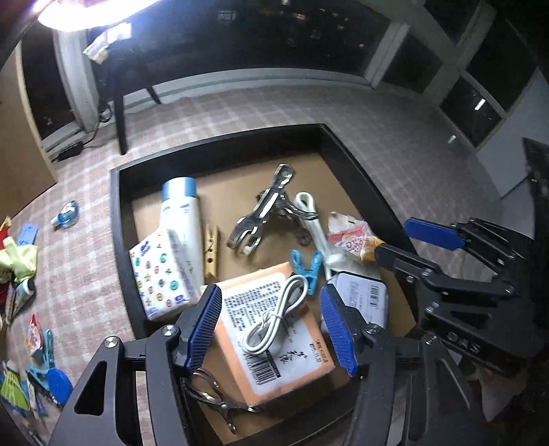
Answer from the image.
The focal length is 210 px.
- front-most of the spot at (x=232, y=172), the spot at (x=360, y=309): The spot at (x=360, y=309)
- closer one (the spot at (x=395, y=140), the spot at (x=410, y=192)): The spot at (x=410, y=192)
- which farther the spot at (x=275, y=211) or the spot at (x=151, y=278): The spot at (x=275, y=211)
